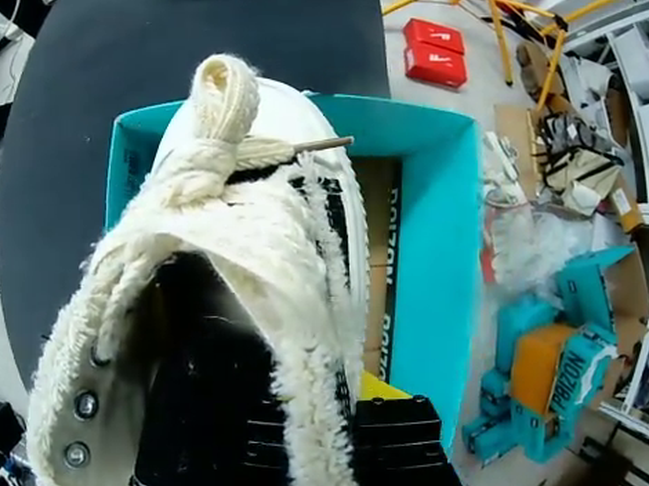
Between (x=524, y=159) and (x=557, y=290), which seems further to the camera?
(x=524, y=159)

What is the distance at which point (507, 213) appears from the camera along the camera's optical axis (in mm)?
1125

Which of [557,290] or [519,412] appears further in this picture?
[557,290]

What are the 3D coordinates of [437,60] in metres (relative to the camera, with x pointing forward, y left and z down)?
(1.062, -0.485, -0.844)

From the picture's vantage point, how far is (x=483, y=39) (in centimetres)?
122.0

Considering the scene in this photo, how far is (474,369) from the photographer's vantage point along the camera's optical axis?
124.7cm

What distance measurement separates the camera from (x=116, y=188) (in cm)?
17.5

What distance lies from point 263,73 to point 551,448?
1742 millimetres

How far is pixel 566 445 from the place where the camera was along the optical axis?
80.6cm

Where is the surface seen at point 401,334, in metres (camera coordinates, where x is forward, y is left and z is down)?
(0.314, -0.087, 0.105)

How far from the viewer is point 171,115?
0.584 feet

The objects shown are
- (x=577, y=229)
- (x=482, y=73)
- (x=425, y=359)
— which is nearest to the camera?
(x=425, y=359)

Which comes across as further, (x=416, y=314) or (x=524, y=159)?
(x=524, y=159)

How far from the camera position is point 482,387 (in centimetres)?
124.1

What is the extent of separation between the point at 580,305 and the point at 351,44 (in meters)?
1.382

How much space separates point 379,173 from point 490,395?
1.435 meters

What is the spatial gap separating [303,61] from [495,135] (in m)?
1.222

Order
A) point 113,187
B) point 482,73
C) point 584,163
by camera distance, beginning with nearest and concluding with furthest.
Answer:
1. point 113,187
2. point 584,163
3. point 482,73

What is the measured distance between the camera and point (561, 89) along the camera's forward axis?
121.2 centimetres

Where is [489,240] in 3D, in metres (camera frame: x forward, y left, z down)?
(1.141, -0.724, -0.020)

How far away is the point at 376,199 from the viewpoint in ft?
1.148

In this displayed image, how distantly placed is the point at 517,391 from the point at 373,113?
1.381 meters

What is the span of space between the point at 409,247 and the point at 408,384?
0.156 metres
